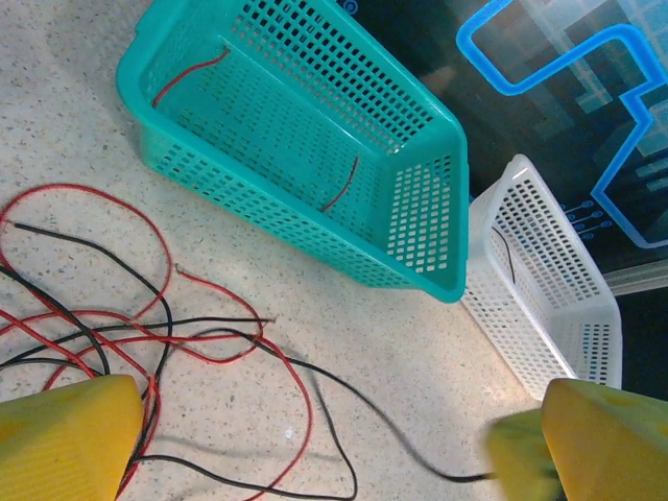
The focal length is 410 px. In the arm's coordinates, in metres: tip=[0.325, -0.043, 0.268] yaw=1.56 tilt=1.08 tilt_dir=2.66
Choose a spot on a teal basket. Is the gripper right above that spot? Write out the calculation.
Teal basket: pixel (263, 130)
Where the gripper would land: (95, 419)
Error right in the picture ≈ 0.094 m
Error up in the picture ≈ 0.293 m
Picture right, in the arm's axes = (cos(yaw), sin(yaw)) = (cos(1.56), sin(1.56)) = (0.011, 1.000)
Picture up, in the arm's axes = (-sin(yaw), cos(yaw)) = (-1.000, 0.011)
Move = error right × picture right + error up × picture up = 0.094 × (0.011, 1.000) + 0.293 × (-1.000, 0.011) = (-0.292, 0.097) m
Target = tip + move = (0.325, -0.043) + (-0.292, 0.097) = (0.033, 0.054) m
Length of the move = √((-0.292)² + 0.097²) = 0.308 m
Lined up (within 0.02 m)? 0.308 ≥ 0.02, so no
